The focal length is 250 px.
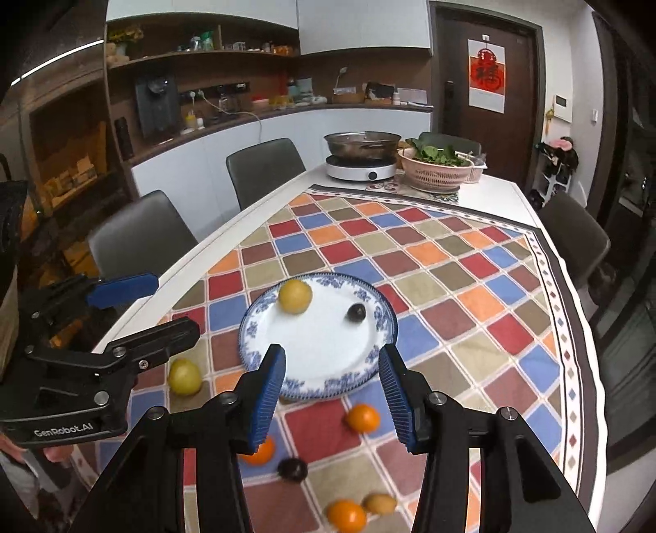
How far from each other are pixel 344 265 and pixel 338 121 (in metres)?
1.75

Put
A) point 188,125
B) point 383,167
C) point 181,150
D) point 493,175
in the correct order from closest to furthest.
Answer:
point 383,167, point 181,150, point 188,125, point 493,175

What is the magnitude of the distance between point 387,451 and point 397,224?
467mm

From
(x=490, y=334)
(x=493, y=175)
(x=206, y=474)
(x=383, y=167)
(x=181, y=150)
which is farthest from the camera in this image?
(x=493, y=175)

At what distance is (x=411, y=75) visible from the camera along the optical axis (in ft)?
4.65

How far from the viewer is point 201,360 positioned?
0.31 metres

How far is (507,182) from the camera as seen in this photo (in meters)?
0.84

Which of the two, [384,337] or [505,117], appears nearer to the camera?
[384,337]

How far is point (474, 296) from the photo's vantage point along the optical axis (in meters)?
0.37

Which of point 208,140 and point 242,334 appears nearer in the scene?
point 242,334

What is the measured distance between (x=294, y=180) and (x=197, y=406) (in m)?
0.79

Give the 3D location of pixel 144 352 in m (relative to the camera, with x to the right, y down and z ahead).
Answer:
(-0.085, 0.032, 0.088)

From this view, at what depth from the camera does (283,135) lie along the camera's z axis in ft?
4.60

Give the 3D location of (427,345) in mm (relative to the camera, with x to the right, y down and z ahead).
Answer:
(126, 83, 311)

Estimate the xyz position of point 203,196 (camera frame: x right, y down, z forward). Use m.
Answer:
(-0.603, -0.407, 1.034)

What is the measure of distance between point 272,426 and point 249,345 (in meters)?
0.12

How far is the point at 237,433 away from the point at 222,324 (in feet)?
1.07

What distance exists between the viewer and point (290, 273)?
443mm

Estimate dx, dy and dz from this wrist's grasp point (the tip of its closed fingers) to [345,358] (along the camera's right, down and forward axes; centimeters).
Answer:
(1.5, 5.8, 17.3)

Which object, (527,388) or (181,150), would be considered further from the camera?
(181,150)

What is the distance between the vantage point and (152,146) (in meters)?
0.95

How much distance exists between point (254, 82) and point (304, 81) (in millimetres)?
534

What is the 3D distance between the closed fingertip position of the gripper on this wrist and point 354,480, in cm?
17.2

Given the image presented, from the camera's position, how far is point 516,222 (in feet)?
1.83

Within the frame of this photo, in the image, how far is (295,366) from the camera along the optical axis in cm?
29.8

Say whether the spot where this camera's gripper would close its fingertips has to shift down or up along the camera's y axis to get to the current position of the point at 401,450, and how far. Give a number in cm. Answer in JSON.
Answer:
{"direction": "down", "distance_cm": 13.7}

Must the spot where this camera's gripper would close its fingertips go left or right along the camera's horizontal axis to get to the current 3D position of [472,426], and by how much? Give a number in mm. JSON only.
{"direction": "right", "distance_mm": 40}
